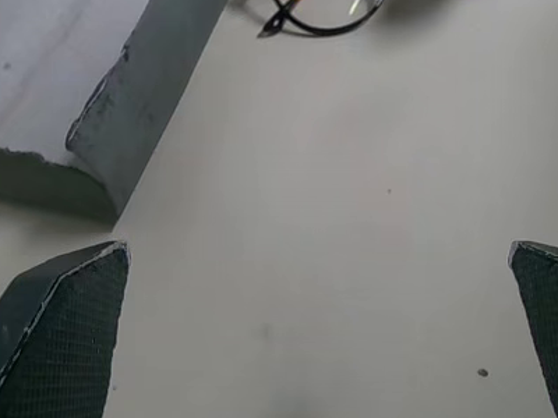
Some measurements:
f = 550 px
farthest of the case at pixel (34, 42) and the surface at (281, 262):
The case at pixel (34, 42).
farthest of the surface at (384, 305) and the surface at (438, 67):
The surface at (438, 67).
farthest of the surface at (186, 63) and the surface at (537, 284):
The surface at (186, 63).
